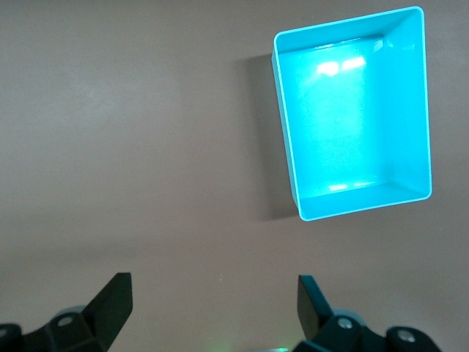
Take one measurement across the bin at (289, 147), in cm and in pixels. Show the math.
Physical span ~ 33.0 cm
Opposite edges: (344, 20), (374, 208)
Apparent span = sqrt((374 - 344)**2 + (208 - 20)**2) = 190 px
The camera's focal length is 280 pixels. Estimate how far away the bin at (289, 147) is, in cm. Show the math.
Distance from the camera = focal length * physical span / apparent span = 280 * 33.0 / 190 = 48.6 cm
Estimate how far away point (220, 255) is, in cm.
63.4
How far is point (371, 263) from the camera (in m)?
0.645
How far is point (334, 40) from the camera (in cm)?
53.9
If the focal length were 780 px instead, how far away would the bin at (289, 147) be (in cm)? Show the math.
Distance from the camera = focal length * physical span / apparent span = 780 * 33.0 / 190 = 135.5 cm
